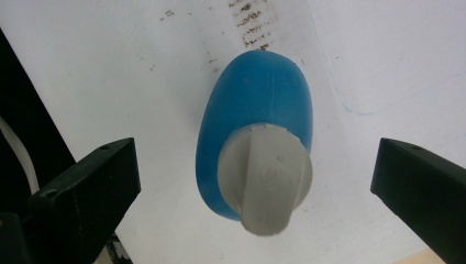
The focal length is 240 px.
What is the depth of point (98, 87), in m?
0.25
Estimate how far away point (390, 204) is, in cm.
8.7
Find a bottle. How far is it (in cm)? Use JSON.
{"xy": [258, 116], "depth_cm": 9.5}
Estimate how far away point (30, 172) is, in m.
0.36
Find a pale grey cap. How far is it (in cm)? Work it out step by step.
Location: (266, 182)
Opposite edges: (237, 213), (289, 131)
Size in the image = √((289 - 237)² + (213 - 131)²) = 97 px
Actual size ≈ 3.2 cm
Distance = focal length · actual size / size in the image = 240 · 3.2 / 97 = 7.9 cm
